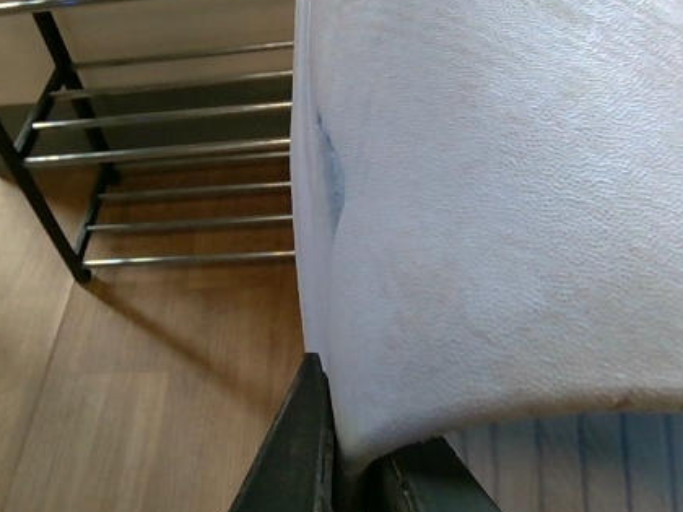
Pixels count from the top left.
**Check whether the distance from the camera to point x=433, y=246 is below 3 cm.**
no

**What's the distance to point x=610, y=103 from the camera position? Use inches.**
3.4 in

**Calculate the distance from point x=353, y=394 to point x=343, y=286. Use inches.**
0.5 in

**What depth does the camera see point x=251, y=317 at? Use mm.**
739 mm

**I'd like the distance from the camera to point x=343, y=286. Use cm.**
8.2 cm

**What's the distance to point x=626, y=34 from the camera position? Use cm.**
9.6 cm

